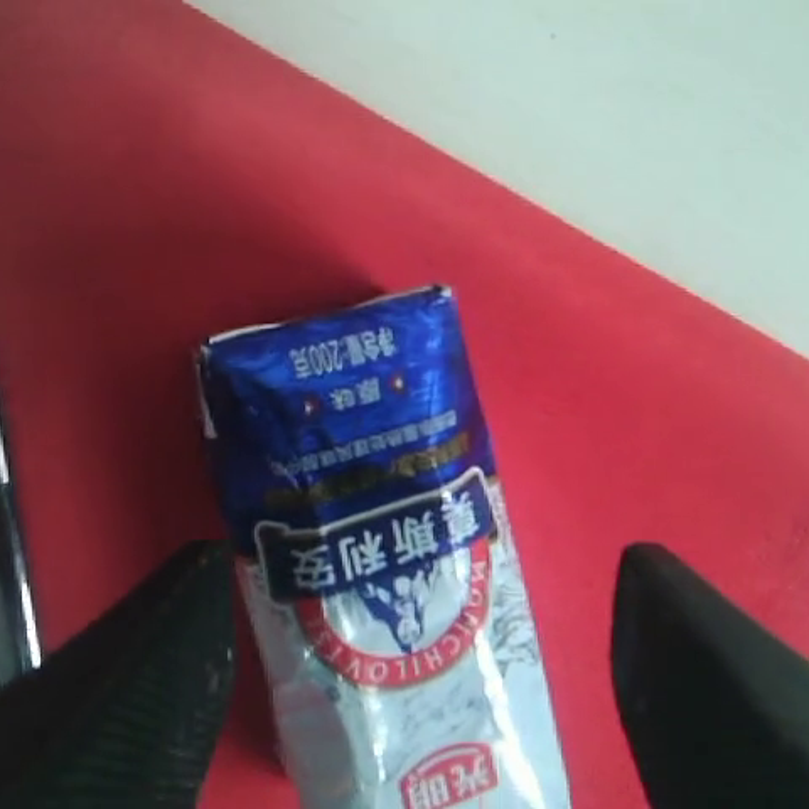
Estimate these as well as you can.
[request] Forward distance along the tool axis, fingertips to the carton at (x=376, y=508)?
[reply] 2.0 cm or so.
